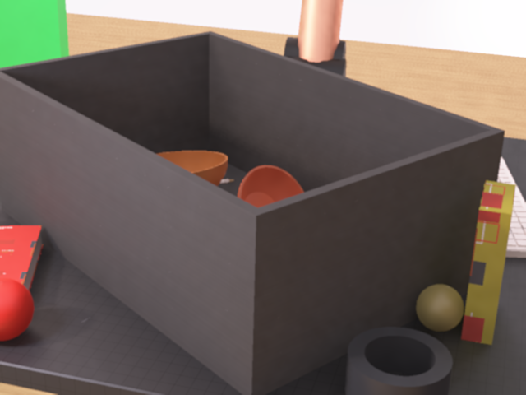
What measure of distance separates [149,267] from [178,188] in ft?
0.454

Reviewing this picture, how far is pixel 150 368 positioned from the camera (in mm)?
1008

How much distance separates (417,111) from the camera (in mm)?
1191

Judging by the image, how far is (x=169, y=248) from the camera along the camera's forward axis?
101.0cm

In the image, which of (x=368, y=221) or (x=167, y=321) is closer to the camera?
(x=368, y=221)

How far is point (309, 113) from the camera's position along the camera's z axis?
4.456 ft

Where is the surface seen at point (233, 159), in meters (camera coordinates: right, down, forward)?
(-0.052, -0.066, 1.540)

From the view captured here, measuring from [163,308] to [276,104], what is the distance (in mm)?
472

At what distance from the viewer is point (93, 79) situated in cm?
138.5

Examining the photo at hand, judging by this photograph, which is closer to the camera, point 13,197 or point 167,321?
point 167,321

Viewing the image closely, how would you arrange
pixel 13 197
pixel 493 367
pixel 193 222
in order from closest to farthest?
1. pixel 193 222
2. pixel 493 367
3. pixel 13 197

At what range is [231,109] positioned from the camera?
1.507 meters

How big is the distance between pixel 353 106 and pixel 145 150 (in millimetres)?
382

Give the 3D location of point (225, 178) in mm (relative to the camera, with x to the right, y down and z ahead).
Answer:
(-62, -32, 1496)

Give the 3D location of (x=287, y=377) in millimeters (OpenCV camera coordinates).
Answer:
(27, 197, 985)

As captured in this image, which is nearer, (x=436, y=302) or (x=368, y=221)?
(x=368, y=221)

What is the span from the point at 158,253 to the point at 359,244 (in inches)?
9.12

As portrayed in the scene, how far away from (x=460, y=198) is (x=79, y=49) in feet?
14.928

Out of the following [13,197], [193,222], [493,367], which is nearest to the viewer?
[193,222]

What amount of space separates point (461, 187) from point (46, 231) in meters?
0.577

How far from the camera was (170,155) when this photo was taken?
55.68 inches

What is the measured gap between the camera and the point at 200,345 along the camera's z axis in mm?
1012

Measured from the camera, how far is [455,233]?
1.110 meters
